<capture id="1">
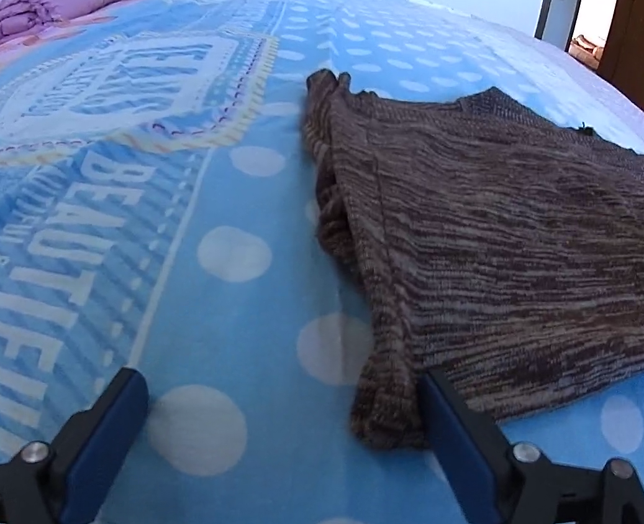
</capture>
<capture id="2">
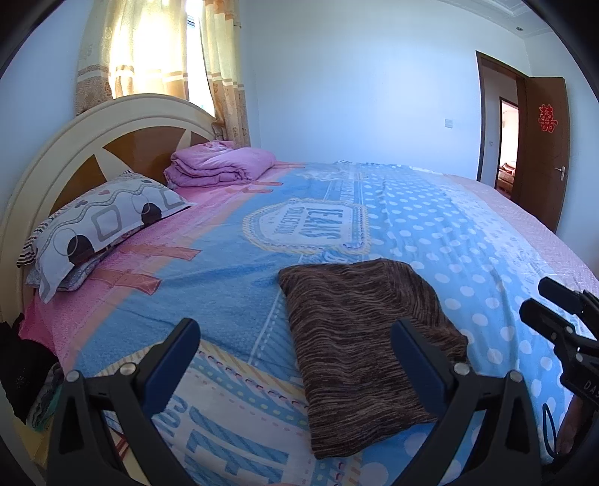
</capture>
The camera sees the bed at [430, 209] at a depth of 25 in.
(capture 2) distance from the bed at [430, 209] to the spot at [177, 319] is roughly 30 in
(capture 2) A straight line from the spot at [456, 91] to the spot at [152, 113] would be 106 in long.
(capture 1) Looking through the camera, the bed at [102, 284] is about 5 in away.
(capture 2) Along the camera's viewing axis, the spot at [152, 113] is 32 in out.
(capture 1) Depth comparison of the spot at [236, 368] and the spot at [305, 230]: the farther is the spot at [305, 230].
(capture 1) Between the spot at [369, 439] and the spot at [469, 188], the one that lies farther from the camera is the spot at [469, 188].
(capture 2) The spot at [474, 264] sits 15 in from the camera.
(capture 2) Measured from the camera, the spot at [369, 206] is 26 in away.
